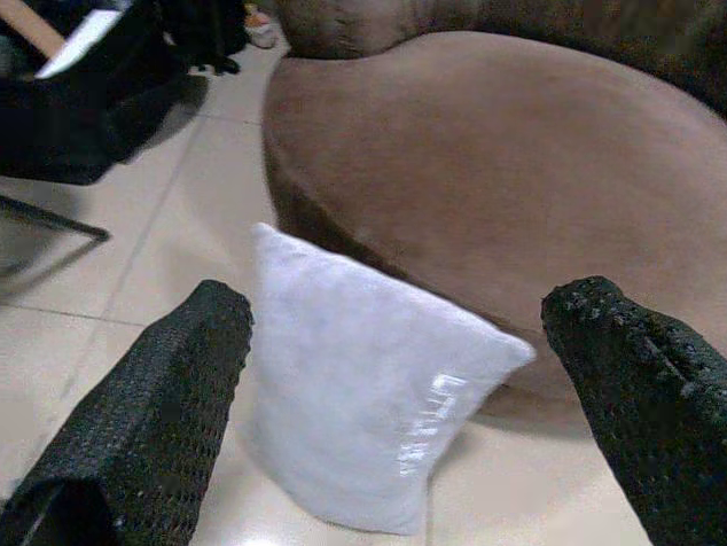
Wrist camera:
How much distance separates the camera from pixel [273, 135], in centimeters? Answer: 57.1 centimeters.
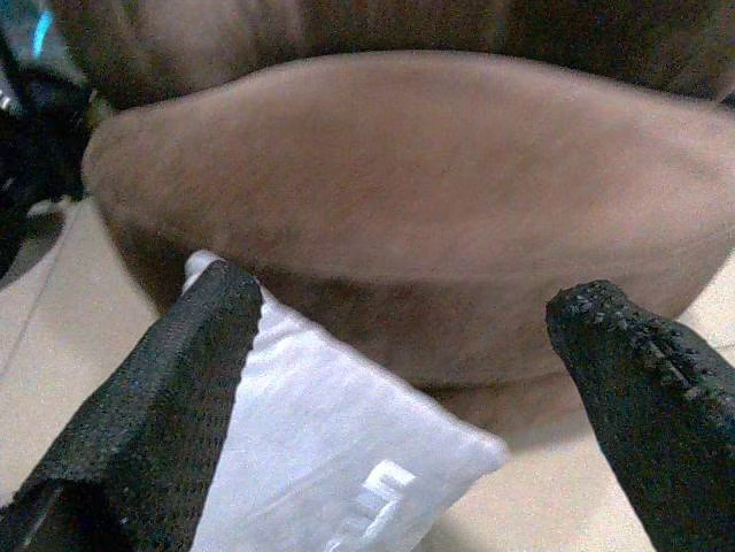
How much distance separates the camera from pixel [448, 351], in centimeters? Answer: 42.7 centimeters.
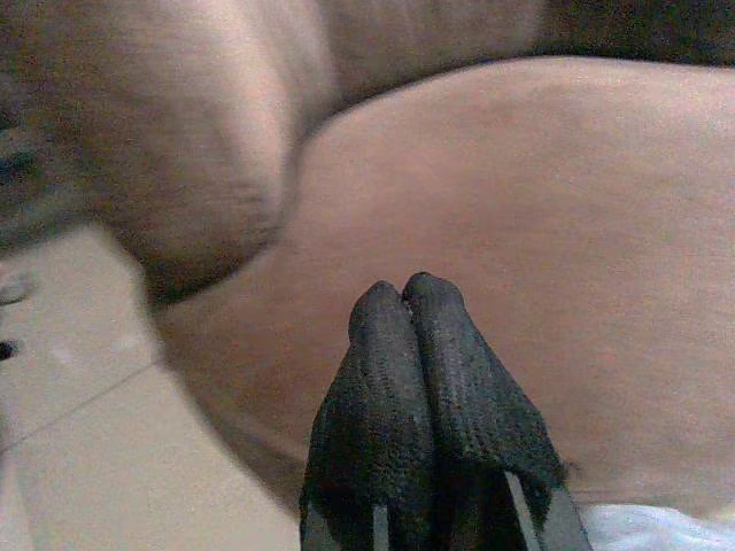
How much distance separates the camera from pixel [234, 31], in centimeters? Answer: 32.8 centimeters.
